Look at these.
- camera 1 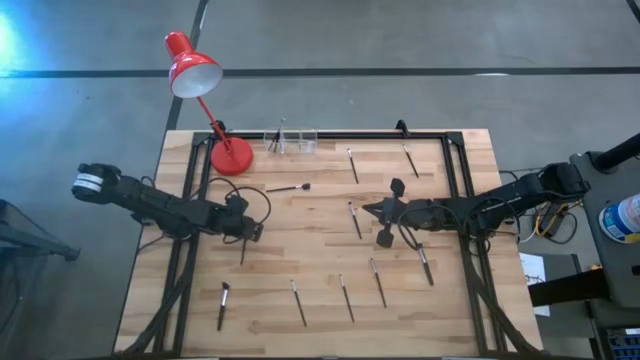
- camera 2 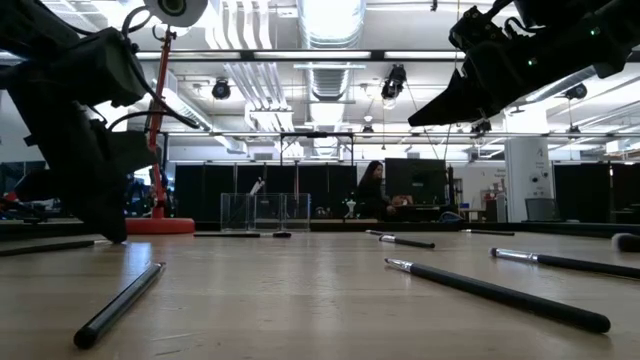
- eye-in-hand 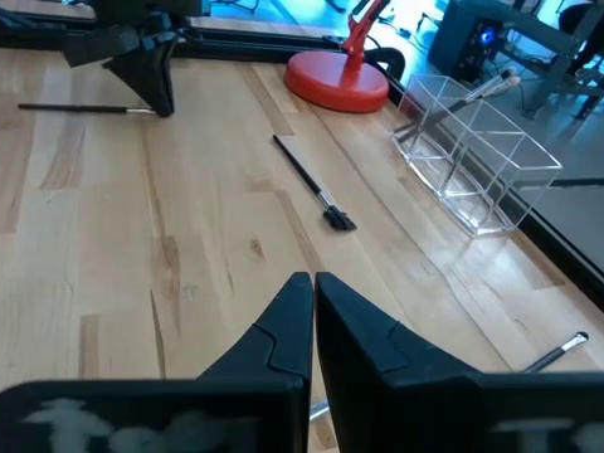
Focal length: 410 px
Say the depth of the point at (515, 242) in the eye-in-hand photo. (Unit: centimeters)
40.5 cm
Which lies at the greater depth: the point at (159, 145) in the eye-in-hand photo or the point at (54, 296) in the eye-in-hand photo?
The point at (159, 145) in the eye-in-hand photo
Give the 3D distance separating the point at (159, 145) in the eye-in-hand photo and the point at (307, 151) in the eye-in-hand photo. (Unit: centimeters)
15.4 cm
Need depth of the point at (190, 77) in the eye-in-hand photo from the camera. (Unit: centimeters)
51.6 cm
